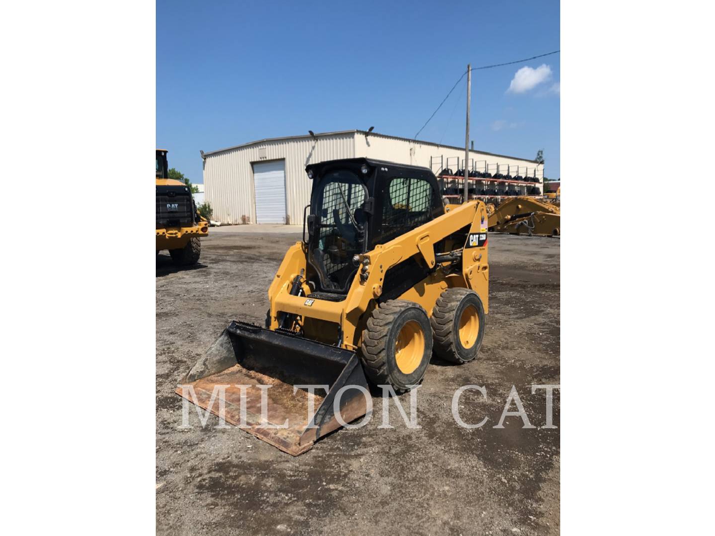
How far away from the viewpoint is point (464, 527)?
2544mm

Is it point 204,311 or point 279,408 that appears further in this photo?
point 204,311

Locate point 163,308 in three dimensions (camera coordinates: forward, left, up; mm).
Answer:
(7660, 3164, -655)

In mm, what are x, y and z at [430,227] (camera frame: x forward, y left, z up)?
(4718, -731, 404)

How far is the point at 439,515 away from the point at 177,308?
19.9 ft

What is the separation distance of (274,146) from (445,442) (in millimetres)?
25789

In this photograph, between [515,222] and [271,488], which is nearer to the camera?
[271,488]

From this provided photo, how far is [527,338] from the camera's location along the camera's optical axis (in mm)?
5955

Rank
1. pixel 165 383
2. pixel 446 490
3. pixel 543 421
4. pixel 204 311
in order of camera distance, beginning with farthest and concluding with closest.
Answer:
1. pixel 204 311
2. pixel 165 383
3. pixel 543 421
4. pixel 446 490

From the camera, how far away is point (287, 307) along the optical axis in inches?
176

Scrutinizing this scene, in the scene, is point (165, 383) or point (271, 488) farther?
point (165, 383)

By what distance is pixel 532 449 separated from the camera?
11.0ft

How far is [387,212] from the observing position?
15.1ft

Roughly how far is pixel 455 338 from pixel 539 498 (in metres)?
2.13

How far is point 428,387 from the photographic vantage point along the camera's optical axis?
14.4 feet

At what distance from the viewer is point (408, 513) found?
2666mm

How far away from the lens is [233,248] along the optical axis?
16.6 m

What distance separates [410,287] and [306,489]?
2398 millimetres

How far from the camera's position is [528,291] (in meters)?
8.95

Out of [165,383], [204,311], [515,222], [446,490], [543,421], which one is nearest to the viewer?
[446,490]

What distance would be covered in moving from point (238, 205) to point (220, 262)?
59.0ft

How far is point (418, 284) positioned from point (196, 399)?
7.89ft

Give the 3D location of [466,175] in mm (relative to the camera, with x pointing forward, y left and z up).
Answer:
(18808, -4353, 3714)
